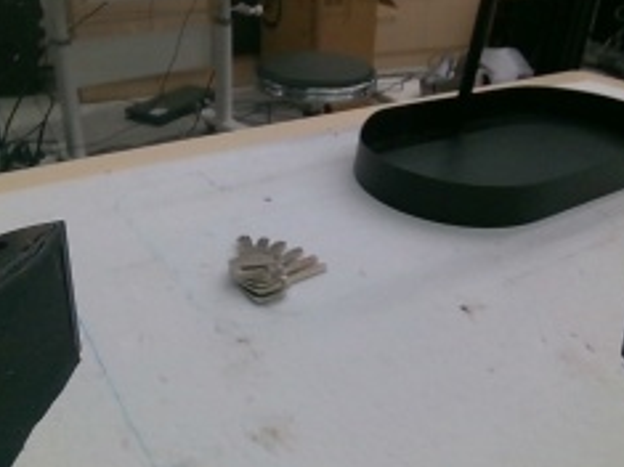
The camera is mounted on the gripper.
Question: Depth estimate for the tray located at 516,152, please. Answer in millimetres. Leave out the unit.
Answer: 492

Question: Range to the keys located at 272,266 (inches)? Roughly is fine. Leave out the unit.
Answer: 12

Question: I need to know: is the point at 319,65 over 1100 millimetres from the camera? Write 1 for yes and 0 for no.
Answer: 1

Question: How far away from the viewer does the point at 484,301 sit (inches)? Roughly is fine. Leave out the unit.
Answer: 12

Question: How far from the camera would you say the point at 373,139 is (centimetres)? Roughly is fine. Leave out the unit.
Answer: 47

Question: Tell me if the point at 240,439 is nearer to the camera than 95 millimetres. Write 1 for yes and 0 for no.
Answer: 0

